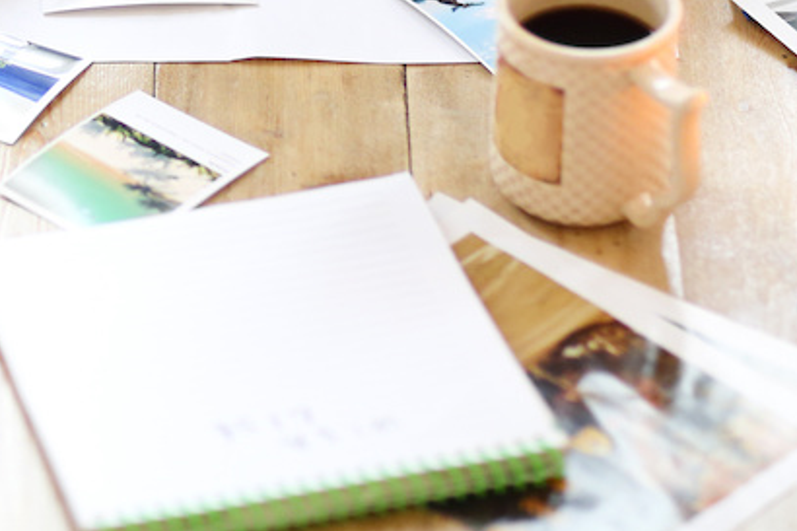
### Depth to the white ceramic mug at pixel (593, 94), please. Answer in a sentence.
The distance from the camera to the white ceramic mug at pixel (593, 94) is 987 mm.

### Depth to the beach photograph at pixel (129, 166), please. Answer in a sentence.
The distance from the camera to the beach photograph at pixel (129, 166) is 1089 mm.

### Depth to the spiral notebook at pixel (257, 368), please. Answer in a sentence.
The distance from the camera to the spiral notebook at pixel (257, 368) is 983 mm.

### Depth to the surface at (403, 195), please. Answer in a sentence.
The distance from the camera to the surface at (403, 195) is 1057 mm.

### Depth to the surface at (294, 374), please. Answer in a sentence.
The distance from the camera to the surface at (294, 374) is 980 mm.

### Depth to the surface at (20, 290), please. Answer in a sentence.
The distance from the camera to the surface at (20, 290) is 1031 mm.

### Distance of the surface at (759, 70) from the lens? Answer in a sentence.
The surface at (759, 70) appears at a camera distance of 1123 mm.

